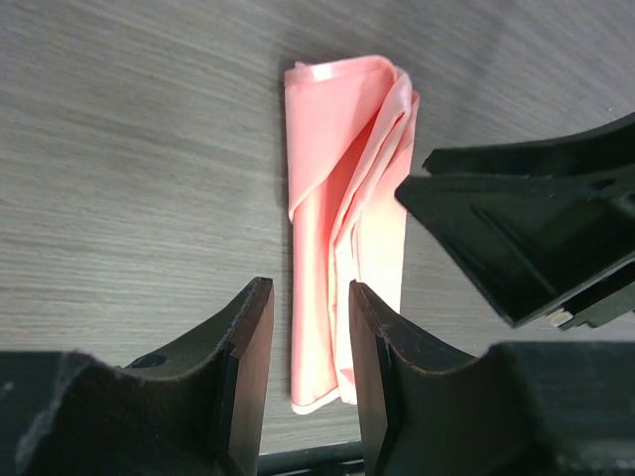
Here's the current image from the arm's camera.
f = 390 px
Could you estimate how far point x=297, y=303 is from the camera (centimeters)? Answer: 27.1 centimeters
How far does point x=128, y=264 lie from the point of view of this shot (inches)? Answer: 8.6 inches
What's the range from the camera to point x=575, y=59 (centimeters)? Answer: 32.9 centimeters
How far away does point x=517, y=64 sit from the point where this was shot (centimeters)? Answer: 30.1 centimeters
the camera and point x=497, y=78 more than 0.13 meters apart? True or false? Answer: true
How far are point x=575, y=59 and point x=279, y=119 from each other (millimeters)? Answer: 275 millimeters
